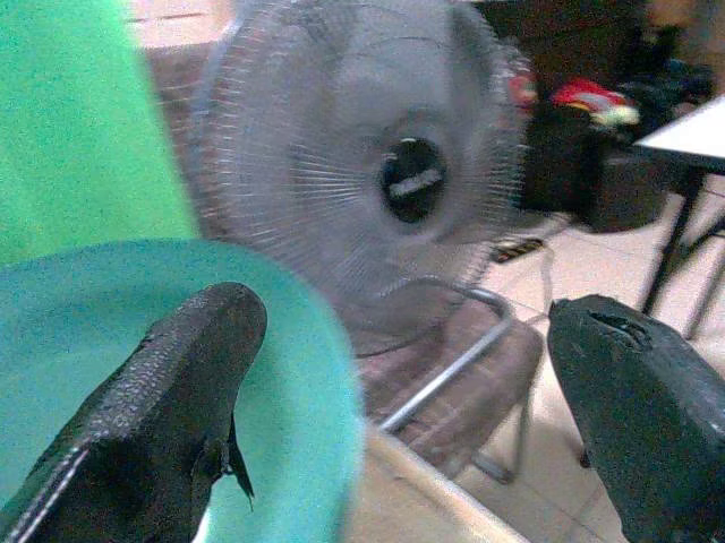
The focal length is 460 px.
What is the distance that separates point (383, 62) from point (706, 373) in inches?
18.15

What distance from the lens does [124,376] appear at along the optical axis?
0.216 ft

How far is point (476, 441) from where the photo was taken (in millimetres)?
662

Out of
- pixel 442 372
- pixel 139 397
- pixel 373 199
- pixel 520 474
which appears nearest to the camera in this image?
pixel 139 397

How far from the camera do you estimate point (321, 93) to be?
1.456 feet

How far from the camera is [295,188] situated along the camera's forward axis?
447mm

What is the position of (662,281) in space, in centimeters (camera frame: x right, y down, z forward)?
(43.5, 1.2, 67.7)

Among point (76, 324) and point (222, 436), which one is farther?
point (76, 324)

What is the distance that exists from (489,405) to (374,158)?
39.2cm

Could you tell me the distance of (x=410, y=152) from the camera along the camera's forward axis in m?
0.509

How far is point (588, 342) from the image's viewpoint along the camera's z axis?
8.4 centimetres

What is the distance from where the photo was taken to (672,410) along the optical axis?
0.213ft

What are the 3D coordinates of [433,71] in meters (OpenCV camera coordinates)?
(0.071, -0.214, 0.490)

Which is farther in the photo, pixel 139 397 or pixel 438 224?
pixel 438 224

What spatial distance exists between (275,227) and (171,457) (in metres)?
0.393

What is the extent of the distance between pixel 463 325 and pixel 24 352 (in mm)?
619

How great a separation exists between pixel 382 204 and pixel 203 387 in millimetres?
446

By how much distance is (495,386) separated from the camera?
0.666m

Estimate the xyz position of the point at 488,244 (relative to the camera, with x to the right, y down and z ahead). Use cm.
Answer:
(16.2, -3.7, 61.0)

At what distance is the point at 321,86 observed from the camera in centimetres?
44.3

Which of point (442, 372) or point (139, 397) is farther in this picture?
point (442, 372)

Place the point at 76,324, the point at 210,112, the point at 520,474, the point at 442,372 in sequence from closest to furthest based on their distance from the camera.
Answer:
the point at 76,324, the point at 210,112, the point at 442,372, the point at 520,474

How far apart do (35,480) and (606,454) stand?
84mm
